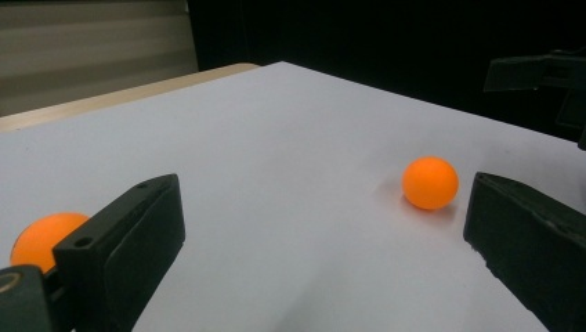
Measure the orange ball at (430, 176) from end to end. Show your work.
Real size ≈ 3.9 cm
Edge pixels: (430, 157), (430, 209)
Size in the image = 209 - 157 = 52 px
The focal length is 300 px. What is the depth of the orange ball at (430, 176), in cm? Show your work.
Distance from the camera = focal length * real size / size in the image = 300 * 3.9 / 52 = 22.5 cm
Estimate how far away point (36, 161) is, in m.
0.26
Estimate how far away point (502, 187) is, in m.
0.07
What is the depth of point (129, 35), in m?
1.34
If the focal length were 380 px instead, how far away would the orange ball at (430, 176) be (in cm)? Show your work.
Distance from the camera = focal length * real size / size in the image = 380 * 3.9 / 52 = 28.5 cm
